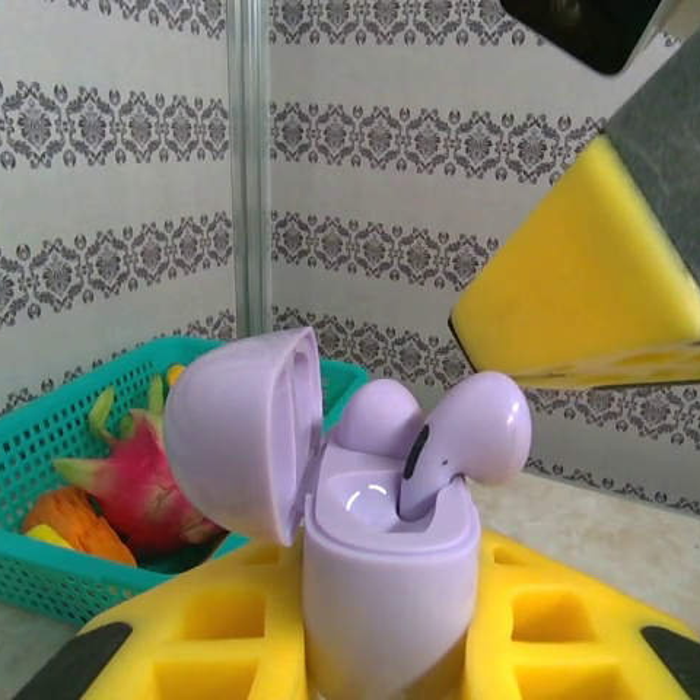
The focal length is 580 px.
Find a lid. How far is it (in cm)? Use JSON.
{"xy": [241, 429], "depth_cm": 6.3}
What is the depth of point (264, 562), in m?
0.079
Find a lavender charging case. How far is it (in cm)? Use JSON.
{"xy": [387, 582], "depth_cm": 5.7}
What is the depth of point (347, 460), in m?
0.077
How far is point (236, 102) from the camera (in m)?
0.710
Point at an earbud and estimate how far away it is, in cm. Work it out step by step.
Pixel: (474, 436)
Edge pixels: (406, 464), (529, 411)
Apparent size = sqrt((529 - 406)^2 + (464 - 411)^2) = 134 px
Actual size: about 1.8 cm
Depth = focal length * actual size / apparent size = 580 * 1.8 / 134 = 7.8 cm
